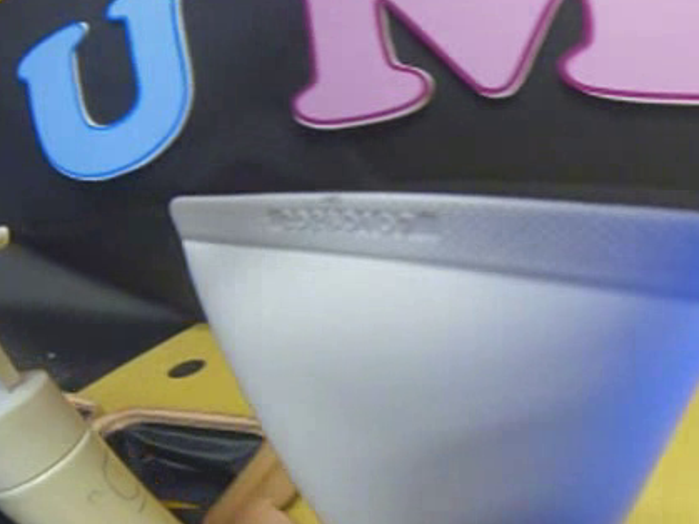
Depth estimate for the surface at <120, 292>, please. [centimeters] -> About 70.5 centimetres from the camera.
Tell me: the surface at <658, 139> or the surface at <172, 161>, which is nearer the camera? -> The surface at <658, 139>, by the look of it.
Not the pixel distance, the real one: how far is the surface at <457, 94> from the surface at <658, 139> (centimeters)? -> Close to 14.6 centimetres.
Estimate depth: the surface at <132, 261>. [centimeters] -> I'd estimate 68.2 centimetres.
